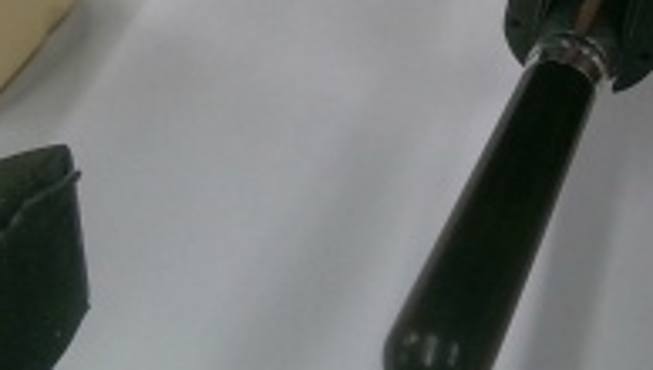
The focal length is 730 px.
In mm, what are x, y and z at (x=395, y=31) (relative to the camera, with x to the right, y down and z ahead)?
(26, -58, 270)

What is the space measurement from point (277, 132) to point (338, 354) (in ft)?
0.261

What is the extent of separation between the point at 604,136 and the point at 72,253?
0.194 meters

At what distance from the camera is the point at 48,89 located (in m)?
0.267

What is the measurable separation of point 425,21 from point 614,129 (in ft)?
0.260

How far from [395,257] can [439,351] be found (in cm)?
11.3

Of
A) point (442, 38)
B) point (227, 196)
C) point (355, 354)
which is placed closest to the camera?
point (355, 354)

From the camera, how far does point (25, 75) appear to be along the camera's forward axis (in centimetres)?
27.2

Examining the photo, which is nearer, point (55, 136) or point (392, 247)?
point (392, 247)

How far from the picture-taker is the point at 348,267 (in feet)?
0.731

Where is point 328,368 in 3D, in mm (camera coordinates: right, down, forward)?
(1, 51, 208)

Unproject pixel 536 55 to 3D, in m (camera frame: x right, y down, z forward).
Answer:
(0.048, -0.029, 0.163)

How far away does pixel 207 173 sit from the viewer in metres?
0.244

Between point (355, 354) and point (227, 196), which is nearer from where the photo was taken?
point (355, 354)

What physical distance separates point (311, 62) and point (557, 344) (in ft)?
0.420

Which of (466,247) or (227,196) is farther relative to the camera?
(227,196)

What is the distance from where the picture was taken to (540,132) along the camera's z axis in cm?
14.2

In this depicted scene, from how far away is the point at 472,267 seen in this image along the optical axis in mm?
119

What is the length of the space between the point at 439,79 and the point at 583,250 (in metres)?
0.078

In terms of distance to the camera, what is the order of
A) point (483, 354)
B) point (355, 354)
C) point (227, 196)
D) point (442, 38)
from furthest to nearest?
point (442, 38) → point (227, 196) → point (355, 354) → point (483, 354)

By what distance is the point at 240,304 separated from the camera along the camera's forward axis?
8.64 inches

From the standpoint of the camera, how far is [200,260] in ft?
0.747

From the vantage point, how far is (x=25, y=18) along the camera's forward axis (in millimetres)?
257
